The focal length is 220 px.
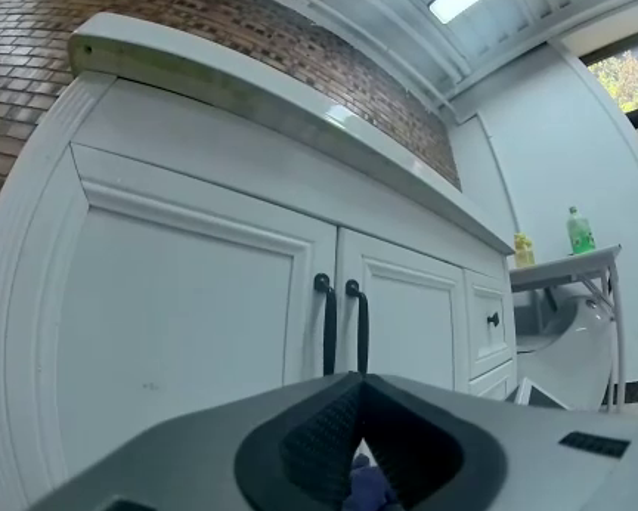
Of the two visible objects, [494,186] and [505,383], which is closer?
[505,383]

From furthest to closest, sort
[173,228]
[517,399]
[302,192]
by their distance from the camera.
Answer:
[302,192] → [173,228] → [517,399]

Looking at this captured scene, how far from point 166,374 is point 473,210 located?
54.8 cm

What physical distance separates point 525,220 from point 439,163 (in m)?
0.812

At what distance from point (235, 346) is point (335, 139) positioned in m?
0.250

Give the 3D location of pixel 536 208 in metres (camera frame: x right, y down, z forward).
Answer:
(1.481, -0.340, 1.082)

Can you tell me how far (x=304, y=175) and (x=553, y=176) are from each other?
6.017 feet

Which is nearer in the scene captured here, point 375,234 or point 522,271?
point 375,234

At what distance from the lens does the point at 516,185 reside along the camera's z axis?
1234mm

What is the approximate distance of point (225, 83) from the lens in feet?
0.628

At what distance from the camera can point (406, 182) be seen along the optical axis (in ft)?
1.051

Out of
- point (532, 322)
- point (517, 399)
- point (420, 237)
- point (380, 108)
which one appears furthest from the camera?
point (380, 108)

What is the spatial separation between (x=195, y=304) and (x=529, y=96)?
2509 mm

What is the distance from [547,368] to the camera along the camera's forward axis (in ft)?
1.726

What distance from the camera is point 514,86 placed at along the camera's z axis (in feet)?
4.107

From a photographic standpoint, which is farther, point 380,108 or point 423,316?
point 380,108

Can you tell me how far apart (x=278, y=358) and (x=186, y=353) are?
0.258ft

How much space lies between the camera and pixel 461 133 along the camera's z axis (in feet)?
5.711

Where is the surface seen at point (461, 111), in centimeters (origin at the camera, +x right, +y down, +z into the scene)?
(139.7, -150.8, 175.5)

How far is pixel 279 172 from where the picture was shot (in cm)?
24.0

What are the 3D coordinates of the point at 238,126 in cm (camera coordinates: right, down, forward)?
(-9.2, -14.2, 22.6)

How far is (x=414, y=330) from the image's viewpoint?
0.945 feet

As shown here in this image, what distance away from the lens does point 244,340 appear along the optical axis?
0.613ft
